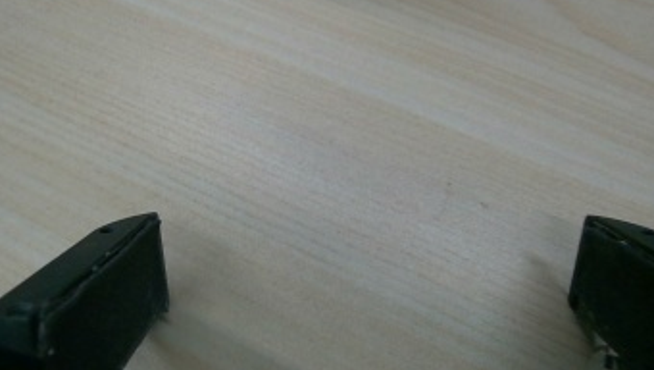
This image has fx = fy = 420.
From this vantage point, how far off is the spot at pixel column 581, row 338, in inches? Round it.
4 in.

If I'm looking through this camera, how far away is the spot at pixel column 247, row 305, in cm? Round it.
10 cm.

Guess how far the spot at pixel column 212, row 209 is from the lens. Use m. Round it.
0.11 m.

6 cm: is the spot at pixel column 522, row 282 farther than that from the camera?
Yes.

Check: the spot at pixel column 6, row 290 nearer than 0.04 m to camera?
No.

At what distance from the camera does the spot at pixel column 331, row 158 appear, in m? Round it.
0.11 m.

